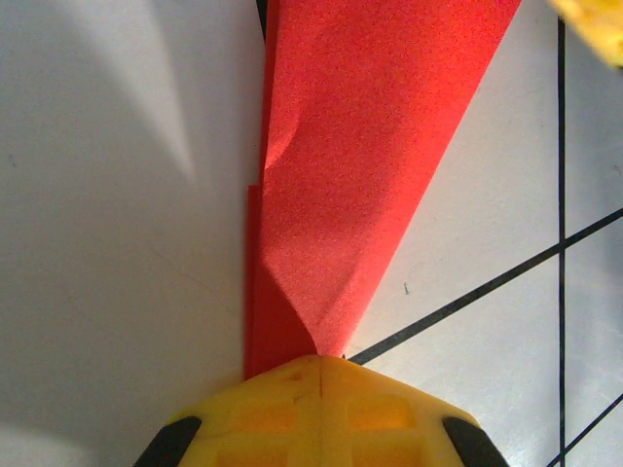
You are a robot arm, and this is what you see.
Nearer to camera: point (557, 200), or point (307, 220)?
Point (307, 220), by the look of it.
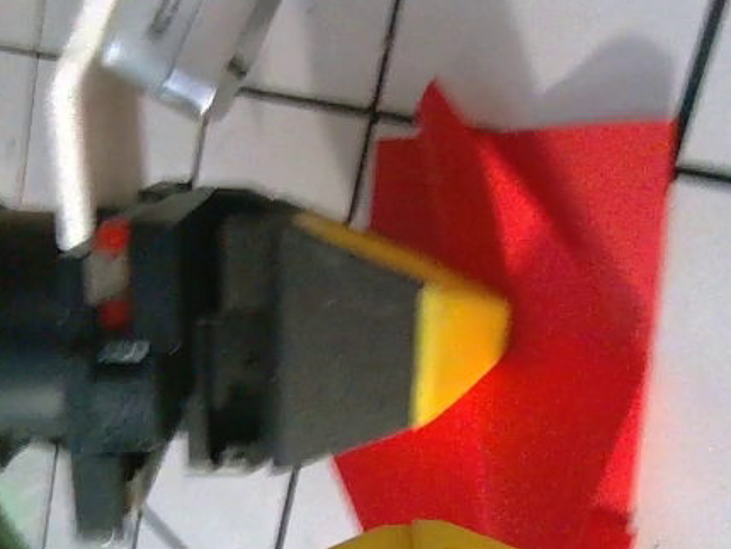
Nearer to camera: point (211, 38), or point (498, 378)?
Point (211, 38), by the look of it.
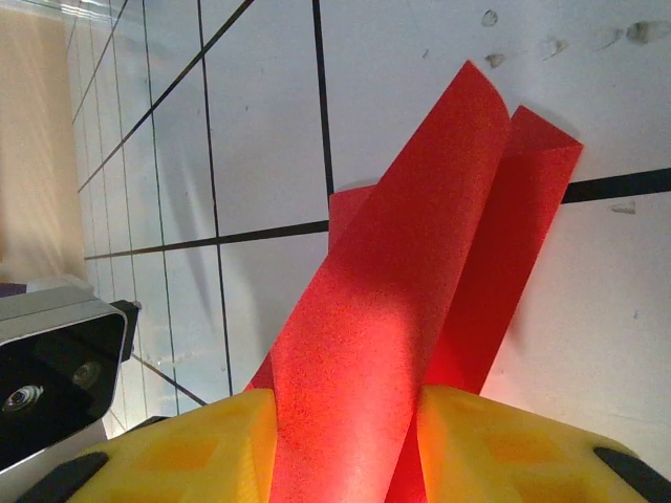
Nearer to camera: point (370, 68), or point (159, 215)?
Point (370, 68), by the look of it.
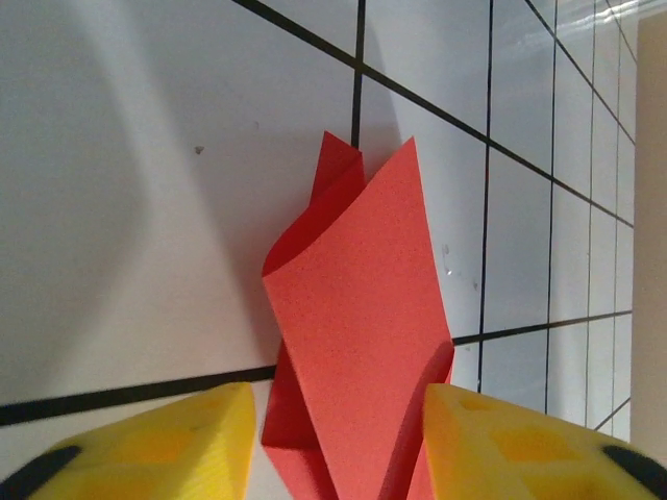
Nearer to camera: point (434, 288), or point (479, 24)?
Point (434, 288), by the look of it.
